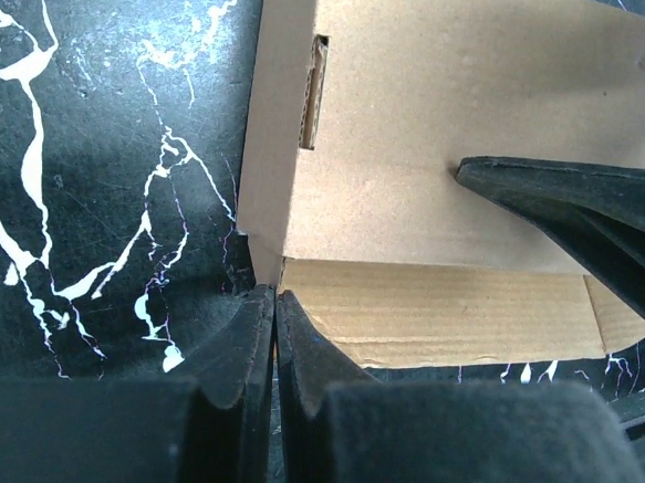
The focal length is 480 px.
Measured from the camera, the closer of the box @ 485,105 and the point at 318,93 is the point at 318,93.
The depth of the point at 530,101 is 158 millimetres.
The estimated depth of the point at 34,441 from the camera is 29 millimetres.
